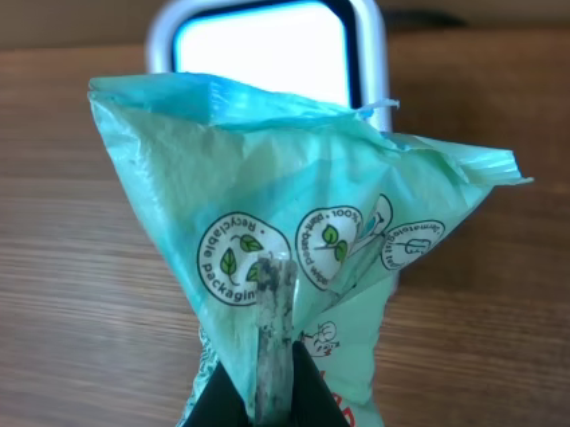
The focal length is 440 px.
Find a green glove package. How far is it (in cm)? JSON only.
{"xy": [262, 172], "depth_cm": 8.4}
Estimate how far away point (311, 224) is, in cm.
8.3
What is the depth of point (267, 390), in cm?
7.0
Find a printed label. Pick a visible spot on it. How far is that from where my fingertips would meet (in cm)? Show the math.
Where the fingertips would meet: at (267, 362), depth ≈ 9.5 cm
Printed label: at (238, 236), depth ≈ 7.9 cm
Ahead = object depth - fingertip depth = 7.9 - 9.5 = -1.6 cm
Right of the fingertips ≈ -0.5 cm
Down from the fingertips ≈ -2.9 cm
Straight-line distance = √(ahead² + right² + down²) = √((-1.6)² + (-0.5)² + (-2.9)²) = 3.3 cm
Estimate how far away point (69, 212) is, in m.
0.263
